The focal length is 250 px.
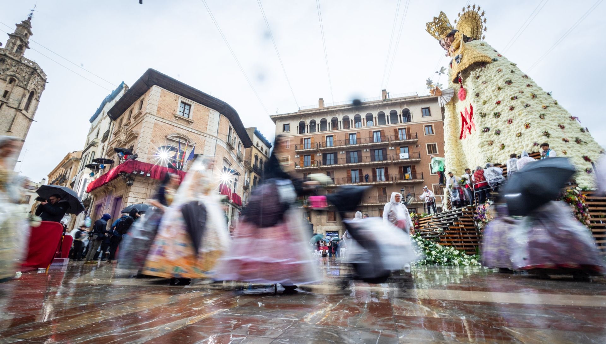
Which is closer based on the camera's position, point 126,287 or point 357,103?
point 126,287

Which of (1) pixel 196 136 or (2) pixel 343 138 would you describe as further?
(2) pixel 343 138

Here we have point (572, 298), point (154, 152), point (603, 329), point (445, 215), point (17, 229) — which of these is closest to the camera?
point (603, 329)

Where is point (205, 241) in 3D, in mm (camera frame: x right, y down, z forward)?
(-1361, 981, 3535)

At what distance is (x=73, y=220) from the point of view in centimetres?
2461

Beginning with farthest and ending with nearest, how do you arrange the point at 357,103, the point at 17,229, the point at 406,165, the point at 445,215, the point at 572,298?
1. the point at 406,165
2. the point at 445,215
3. the point at 357,103
4. the point at 17,229
5. the point at 572,298

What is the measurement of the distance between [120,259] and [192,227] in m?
1.45

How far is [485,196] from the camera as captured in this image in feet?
29.4

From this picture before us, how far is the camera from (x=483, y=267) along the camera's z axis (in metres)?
6.21

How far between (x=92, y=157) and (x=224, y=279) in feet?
96.8

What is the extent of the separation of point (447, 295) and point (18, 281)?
509cm

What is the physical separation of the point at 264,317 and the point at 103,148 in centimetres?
2695

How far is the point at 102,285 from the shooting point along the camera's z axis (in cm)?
303

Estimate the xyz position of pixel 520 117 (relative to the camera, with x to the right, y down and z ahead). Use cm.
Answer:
(769, -191, 891)

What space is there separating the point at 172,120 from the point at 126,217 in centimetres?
1115

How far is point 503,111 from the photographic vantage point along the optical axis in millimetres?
9523

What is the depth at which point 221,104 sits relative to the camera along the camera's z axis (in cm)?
1992

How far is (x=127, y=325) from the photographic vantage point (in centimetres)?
138

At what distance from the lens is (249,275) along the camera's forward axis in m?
2.67

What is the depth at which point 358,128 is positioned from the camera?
105 ft

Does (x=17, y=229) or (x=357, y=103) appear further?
(x=357, y=103)

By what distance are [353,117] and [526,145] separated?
2496 centimetres

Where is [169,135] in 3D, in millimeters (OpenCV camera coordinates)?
(-8912, -2436, 16844)
